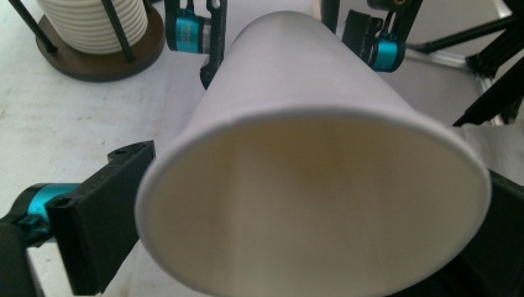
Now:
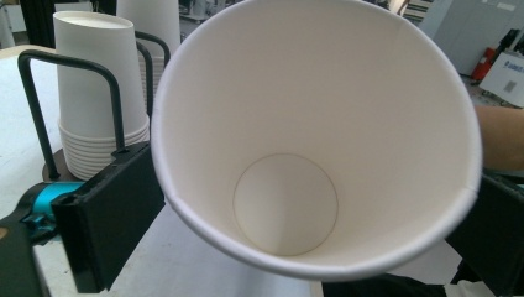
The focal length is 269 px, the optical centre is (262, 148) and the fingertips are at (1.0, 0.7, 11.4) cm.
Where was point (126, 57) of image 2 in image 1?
out of view
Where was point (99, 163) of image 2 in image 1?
[96, 32]
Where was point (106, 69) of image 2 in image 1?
out of view
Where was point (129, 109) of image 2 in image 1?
out of view
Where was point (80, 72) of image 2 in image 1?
out of view
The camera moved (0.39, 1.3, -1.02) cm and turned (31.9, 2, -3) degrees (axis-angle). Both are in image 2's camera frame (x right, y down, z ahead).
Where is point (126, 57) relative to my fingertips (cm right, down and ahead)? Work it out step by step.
Same point in image 1: out of view, so can't triangulate
Depth by eye: about 21.6 cm
Right of the camera = (x - centre x) * depth / focal length = (126 - 262) * 21.6 / 269 = -10.9 cm
Down from the camera = (y - centre y) * depth / focal length = (57 - 148) * 21.6 / 269 = -7.3 cm
From the fingertips = (right, down, depth) - fingertips = (-10.9, -7.3, 21.6) - (1.0, 0.7, 11.4) = (-11.9, -8.0, 10.2) cm
Between the fingers? no
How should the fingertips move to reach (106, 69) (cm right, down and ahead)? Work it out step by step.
Same point in image 1: out of view, so can't triangulate
Depth by eye: about 19.3 cm
Right of the camera = (x - centre x) * depth / focal length = (106 - 262) * 19.3 / 269 = -11.2 cm
Down from the camera = (y - centre y) * depth / focal length = (69 - 148) * 19.3 / 269 = -5.7 cm
From the fingertips = (right, down, depth) - fingertips = (-11.2, -5.7, 19.3) - (1.0, 0.7, 11.4) = (-12.2, -6.4, 7.9) cm
Between the fingers? no
